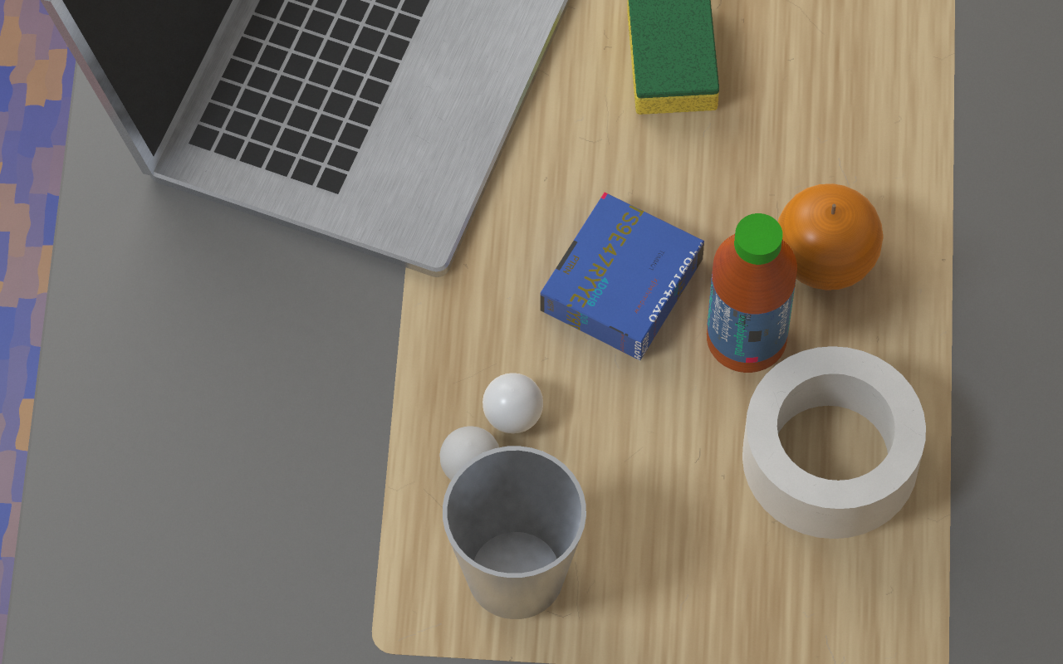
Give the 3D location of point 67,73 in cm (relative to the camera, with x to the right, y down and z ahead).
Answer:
(-43.9, -24.5, 315.3)

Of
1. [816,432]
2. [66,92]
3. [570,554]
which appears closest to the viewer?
[570,554]

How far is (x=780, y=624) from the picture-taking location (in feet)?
6.997

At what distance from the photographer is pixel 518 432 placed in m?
2.180

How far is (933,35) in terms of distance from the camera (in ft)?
7.652

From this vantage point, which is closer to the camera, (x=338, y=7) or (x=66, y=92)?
(x=338, y=7)

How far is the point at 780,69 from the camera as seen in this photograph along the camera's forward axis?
2320 mm

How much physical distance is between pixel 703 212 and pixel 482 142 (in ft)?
0.523

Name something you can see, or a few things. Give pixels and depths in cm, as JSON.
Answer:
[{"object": "cup", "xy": [514, 528], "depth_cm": 215.4}, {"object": "box", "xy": [622, 275], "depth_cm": 221.6}]

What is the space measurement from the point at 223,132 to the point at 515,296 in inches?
9.24

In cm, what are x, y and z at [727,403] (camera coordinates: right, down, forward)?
(13.0, 4.8, 220.4)

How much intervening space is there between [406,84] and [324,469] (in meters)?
0.292

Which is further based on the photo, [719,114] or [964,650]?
[719,114]

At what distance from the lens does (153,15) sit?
7.309 ft

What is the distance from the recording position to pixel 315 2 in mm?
2333

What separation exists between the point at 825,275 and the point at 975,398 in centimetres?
12.9

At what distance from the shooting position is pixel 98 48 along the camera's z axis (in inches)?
85.51

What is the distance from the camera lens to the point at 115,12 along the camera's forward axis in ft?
7.161
